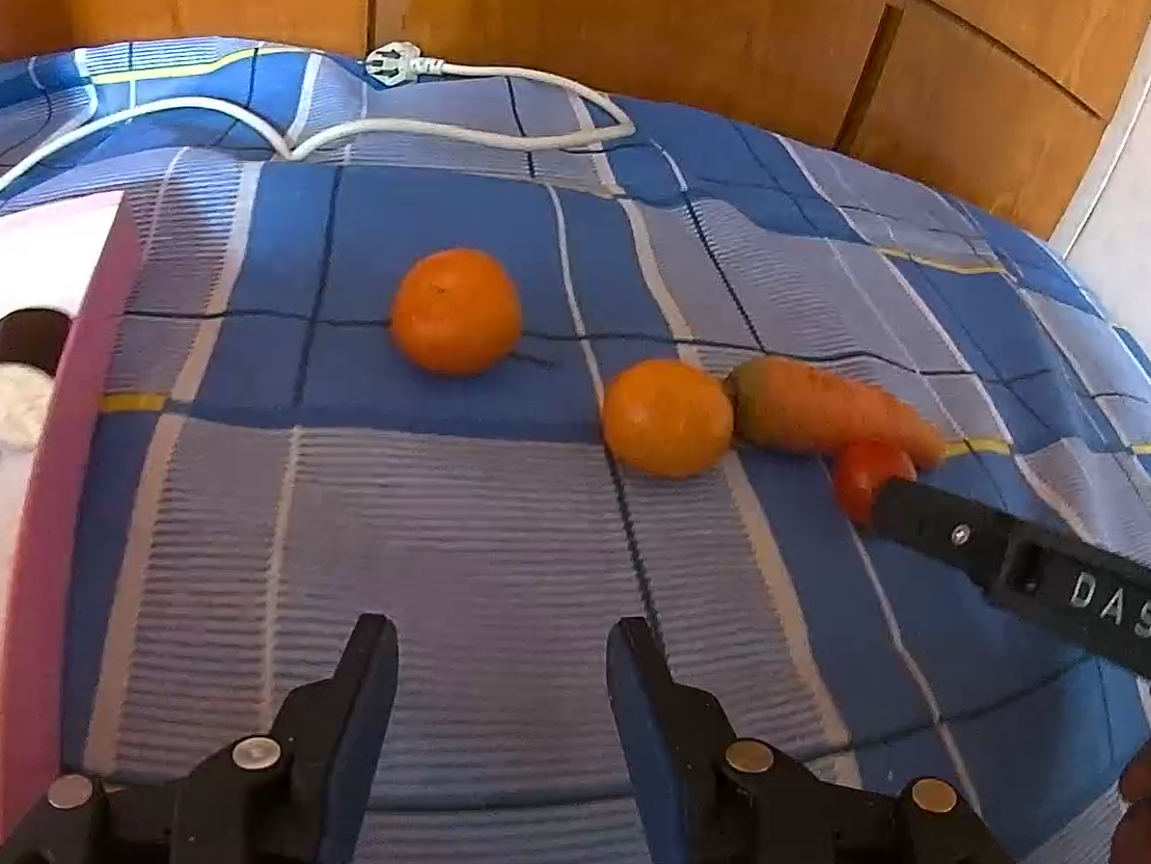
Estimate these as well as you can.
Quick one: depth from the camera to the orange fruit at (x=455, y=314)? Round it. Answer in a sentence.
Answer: The camera is separated from the orange fruit at (x=455, y=314) by 0.18 meters.
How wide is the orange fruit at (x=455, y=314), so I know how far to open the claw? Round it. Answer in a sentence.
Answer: The real width of the orange fruit at (x=455, y=314) is roughly 0.04 meters.
